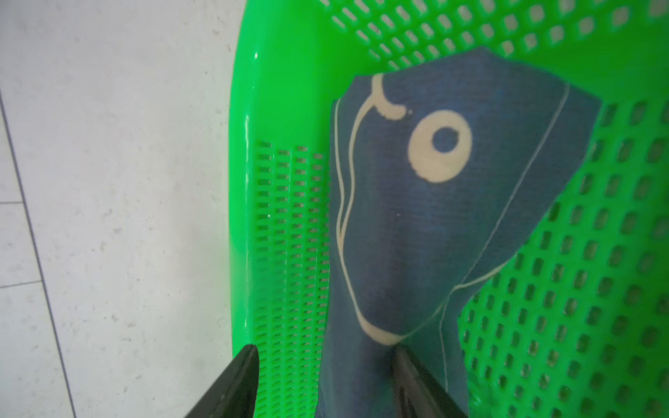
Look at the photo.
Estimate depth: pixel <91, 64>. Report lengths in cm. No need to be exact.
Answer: ~12 centimeters
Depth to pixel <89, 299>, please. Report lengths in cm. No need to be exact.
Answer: ~14 centimeters
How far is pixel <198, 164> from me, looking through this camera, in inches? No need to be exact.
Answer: ~6 inches
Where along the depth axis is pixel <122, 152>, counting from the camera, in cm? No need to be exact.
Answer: ~13 centimeters
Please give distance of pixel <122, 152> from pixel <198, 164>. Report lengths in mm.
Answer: ~38 millimeters
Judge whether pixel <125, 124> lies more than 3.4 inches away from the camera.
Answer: yes
